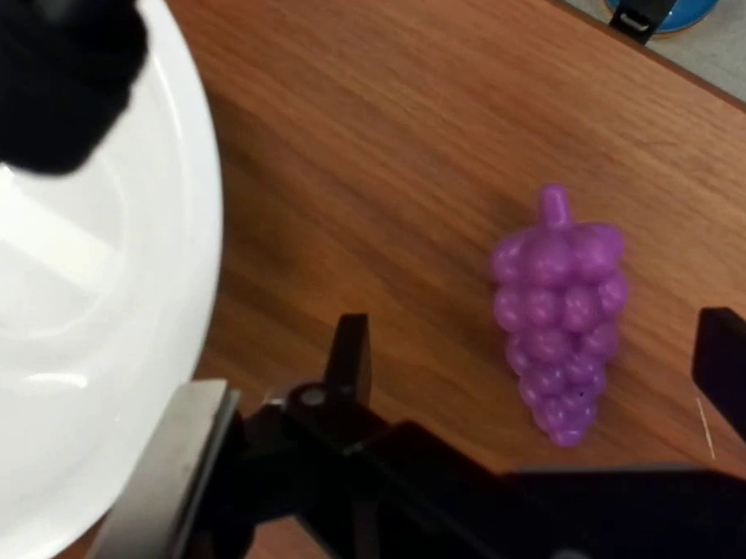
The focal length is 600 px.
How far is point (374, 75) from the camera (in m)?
0.222
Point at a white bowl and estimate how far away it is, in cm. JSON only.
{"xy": [63, 266], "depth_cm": 23.1}
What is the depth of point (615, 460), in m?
0.216
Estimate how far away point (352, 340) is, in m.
0.140
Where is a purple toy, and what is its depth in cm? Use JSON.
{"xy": [564, 285], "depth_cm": 18.5}
